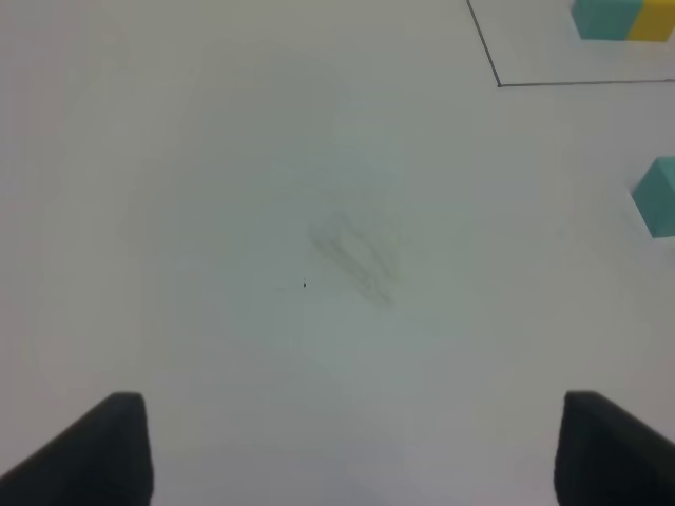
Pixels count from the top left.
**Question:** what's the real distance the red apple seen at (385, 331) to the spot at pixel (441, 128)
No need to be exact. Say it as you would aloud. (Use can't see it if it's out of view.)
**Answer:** can't see it

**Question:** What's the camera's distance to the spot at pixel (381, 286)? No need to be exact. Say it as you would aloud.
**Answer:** forty-one centimetres

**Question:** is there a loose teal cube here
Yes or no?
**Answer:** yes

